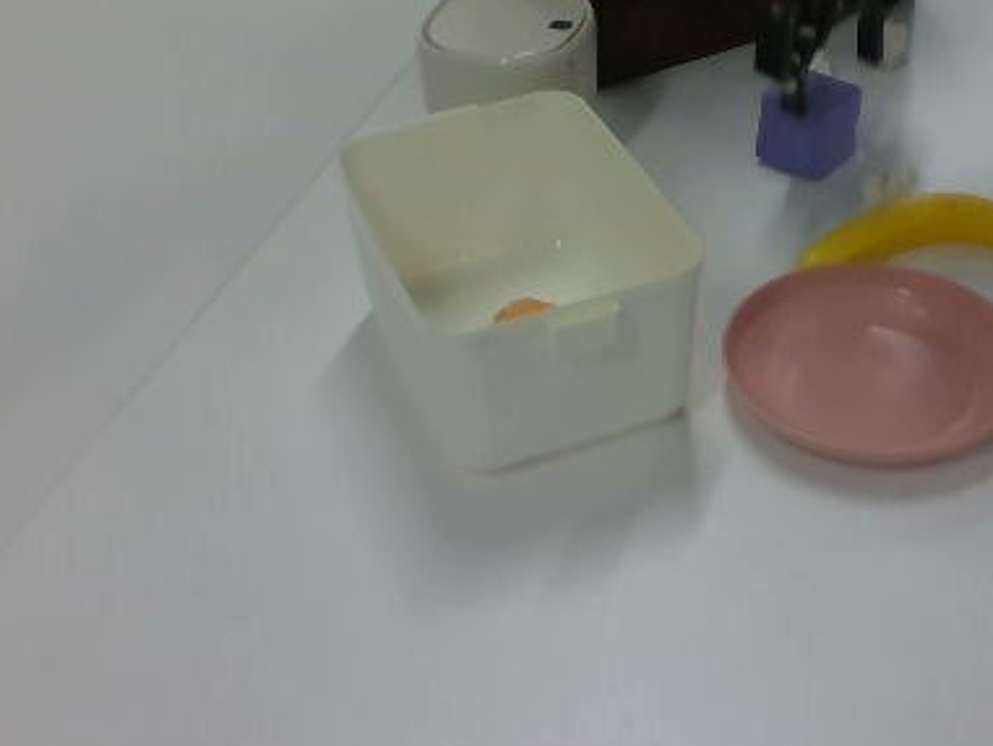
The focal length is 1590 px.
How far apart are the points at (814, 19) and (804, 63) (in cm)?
3.4
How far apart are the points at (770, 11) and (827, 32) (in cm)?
5.4
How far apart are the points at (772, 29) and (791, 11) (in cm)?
2.2
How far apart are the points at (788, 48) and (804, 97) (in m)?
0.059
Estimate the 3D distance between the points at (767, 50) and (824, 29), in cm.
4.5
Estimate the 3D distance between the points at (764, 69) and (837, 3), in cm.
7.2
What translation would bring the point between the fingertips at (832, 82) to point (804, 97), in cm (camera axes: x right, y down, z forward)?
-3.0, 1.6, -3.9
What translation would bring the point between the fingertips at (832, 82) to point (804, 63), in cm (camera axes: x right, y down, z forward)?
-3.4, -0.8, -6.1
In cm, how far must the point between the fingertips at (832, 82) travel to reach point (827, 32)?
7.5
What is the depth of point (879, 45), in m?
1.263
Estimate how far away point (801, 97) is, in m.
1.221
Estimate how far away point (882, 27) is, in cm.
125.1
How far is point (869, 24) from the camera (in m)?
1.260
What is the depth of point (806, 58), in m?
1.199
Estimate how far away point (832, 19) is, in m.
1.191
